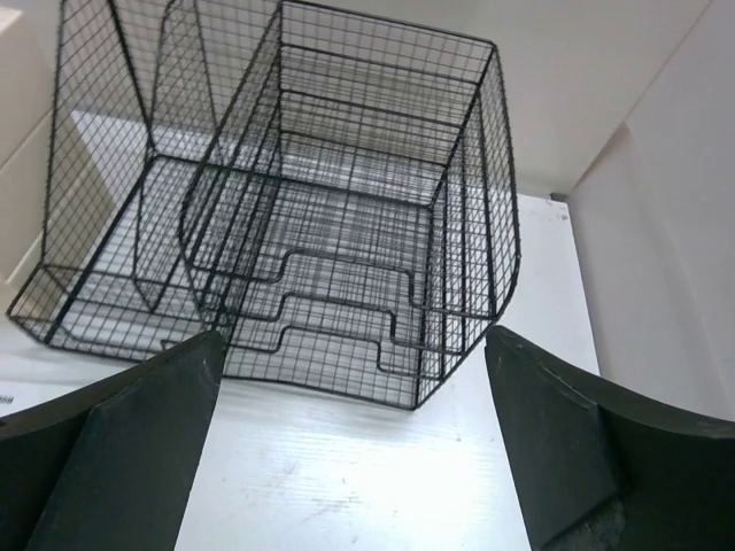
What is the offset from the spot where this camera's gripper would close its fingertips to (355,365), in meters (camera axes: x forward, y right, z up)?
(0.353, -0.011, -0.077)

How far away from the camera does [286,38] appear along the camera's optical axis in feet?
1.810

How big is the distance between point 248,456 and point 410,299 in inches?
8.73

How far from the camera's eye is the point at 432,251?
0.606 meters

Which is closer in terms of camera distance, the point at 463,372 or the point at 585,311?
the point at 463,372

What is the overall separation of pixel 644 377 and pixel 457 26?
0.442 metres

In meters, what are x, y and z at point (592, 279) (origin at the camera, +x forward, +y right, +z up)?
(0.607, 0.298, -0.001)

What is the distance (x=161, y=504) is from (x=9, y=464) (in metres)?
0.051

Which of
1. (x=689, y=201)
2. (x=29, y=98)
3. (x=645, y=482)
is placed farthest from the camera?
(x=689, y=201)

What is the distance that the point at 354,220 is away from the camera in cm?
61.8

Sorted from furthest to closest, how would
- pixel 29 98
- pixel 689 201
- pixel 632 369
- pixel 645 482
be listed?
1. pixel 632 369
2. pixel 689 201
3. pixel 29 98
4. pixel 645 482

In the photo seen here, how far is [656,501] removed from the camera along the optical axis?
6.1 centimetres

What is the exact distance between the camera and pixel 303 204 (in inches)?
24.40

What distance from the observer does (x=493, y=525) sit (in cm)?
43.3

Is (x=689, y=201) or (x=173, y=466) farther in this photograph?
(x=689, y=201)

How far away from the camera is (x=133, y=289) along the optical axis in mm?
513

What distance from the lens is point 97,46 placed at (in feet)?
1.636

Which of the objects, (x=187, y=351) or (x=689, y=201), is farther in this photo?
(x=689, y=201)

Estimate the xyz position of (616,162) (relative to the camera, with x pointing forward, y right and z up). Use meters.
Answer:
(0.596, 0.326, 0.154)

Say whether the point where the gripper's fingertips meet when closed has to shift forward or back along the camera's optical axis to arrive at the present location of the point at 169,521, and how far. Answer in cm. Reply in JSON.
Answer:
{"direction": "back", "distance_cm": 4.1}

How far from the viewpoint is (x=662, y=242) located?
0.484 metres

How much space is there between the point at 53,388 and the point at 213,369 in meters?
0.410

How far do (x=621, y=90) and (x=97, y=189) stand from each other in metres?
0.644

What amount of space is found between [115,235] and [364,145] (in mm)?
356

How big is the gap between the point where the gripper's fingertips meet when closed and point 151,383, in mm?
66

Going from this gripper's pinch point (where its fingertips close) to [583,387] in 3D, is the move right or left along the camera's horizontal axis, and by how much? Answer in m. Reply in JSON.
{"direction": "right", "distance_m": 0.048}

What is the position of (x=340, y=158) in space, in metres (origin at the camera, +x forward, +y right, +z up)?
(0.677, -0.044, 0.179)
